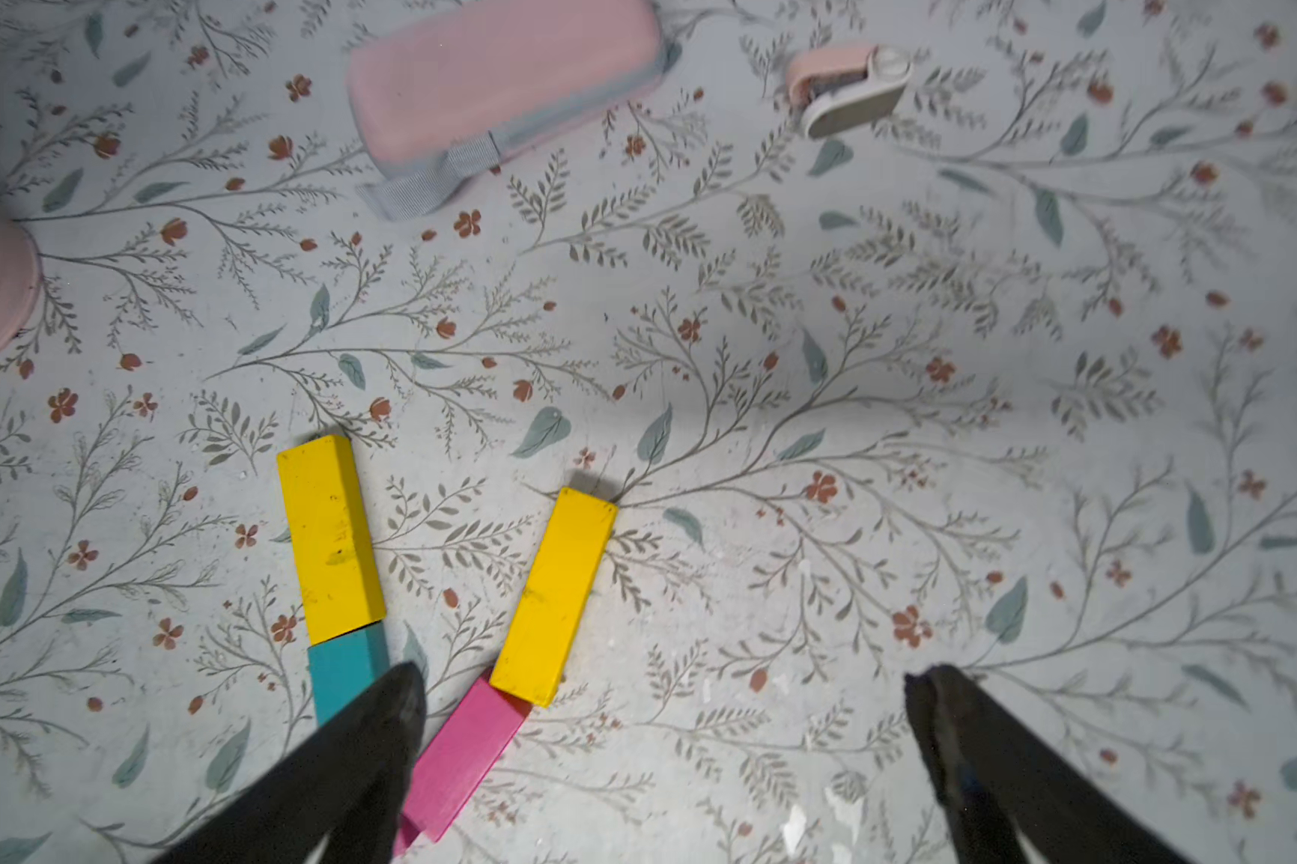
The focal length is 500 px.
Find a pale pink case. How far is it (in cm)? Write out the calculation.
Position in the image: (494, 72)
Edge pixels: (363, 142), (655, 18)
Size in pixels = √((655 − 363)² + (142 − 18)²) = 317 px
Physical size ≈ 16.9 cm
Distance = focal length × physical size ÷ size in pixels = 500 × 16.9 ÷ 317 = 26.7 cm
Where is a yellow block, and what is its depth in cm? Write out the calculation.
Position in the image: (579, 528)
Edge pixels: (525, 586), (582, 607)
Size in pixels = √((582 − 525)² + (607 − 586)²) = 61 px
Physical size ≈ 2.9 cm
Distance = focal length × physical size ÷ size in pixels = 500 × 2.9 ÷ 61 = 23.8 cm
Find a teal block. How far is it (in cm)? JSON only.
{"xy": [349, 659], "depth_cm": 23.7}
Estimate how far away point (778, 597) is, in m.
0.26
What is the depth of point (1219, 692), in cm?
24.5
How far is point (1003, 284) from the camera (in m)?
0.29
